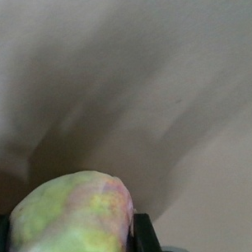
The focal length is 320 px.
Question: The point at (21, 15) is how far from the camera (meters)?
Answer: 0.137

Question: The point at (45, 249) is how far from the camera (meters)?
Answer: 0.125

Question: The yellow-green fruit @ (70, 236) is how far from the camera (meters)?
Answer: 0.127

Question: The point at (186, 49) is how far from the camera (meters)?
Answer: 0.158

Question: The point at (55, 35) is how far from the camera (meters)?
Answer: 0.144

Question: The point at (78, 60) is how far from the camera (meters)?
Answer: 0.151

